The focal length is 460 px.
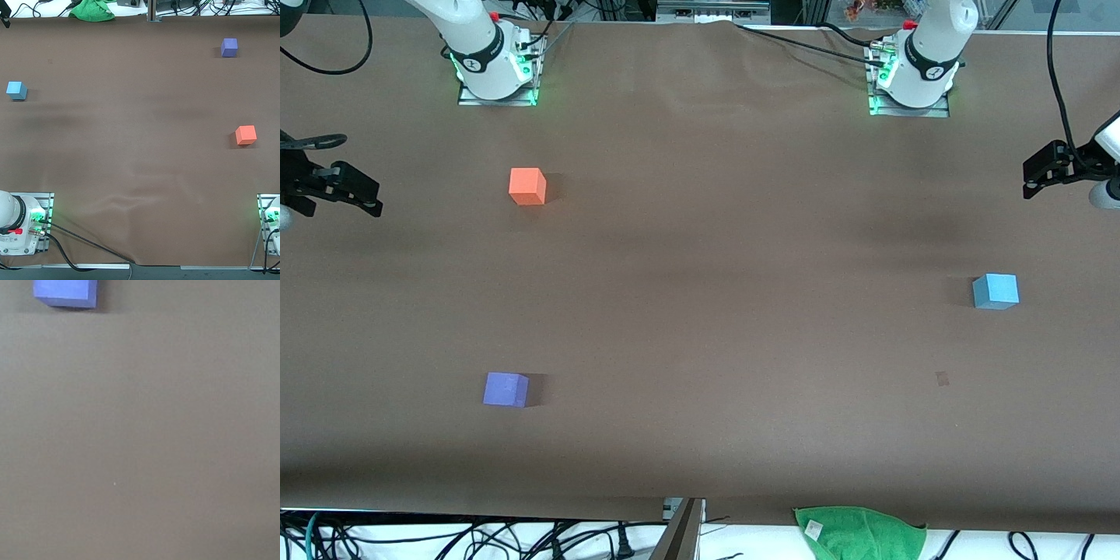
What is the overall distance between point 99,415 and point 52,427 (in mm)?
60

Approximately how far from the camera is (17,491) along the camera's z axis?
580mm

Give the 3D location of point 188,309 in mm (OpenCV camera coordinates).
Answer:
(57, -131, 550)

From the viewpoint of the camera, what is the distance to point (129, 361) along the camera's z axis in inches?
22.00

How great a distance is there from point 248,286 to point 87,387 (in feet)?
0.74

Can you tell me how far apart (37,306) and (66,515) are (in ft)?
0.85

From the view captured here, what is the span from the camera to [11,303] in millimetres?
558

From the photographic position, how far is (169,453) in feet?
1.86

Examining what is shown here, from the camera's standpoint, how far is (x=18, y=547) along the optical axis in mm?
586

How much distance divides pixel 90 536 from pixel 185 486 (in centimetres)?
13.7

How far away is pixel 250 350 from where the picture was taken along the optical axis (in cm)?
55.2

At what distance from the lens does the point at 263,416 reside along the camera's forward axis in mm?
558

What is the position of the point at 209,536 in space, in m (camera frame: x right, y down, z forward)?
(0.088, 0.148, 0.574)

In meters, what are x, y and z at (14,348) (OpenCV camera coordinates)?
(-0.152, -0.087, 0.563)

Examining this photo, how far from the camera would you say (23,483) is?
1.896 feet

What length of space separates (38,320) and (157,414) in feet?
0.60

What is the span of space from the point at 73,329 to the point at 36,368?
6.5 cm

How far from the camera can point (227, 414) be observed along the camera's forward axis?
0.56m
